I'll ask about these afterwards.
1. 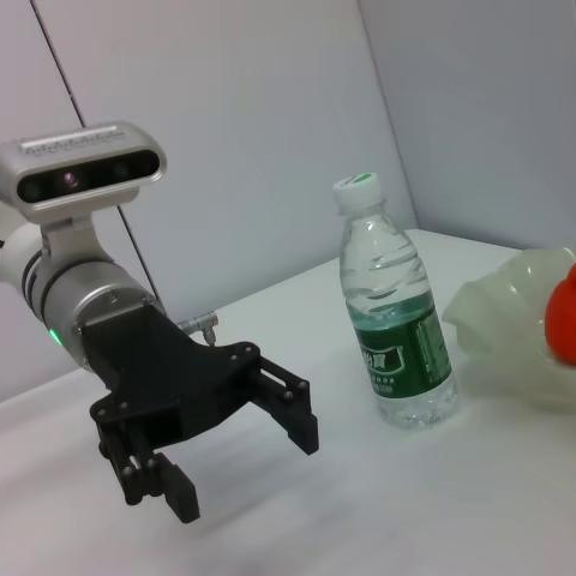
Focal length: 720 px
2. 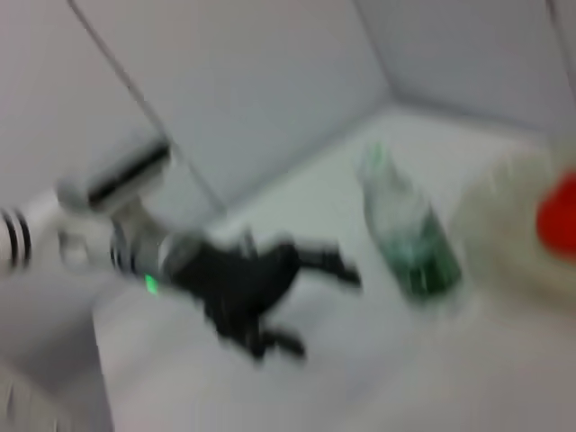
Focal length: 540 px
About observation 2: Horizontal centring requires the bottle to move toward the left.
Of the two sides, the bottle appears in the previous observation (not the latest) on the right.
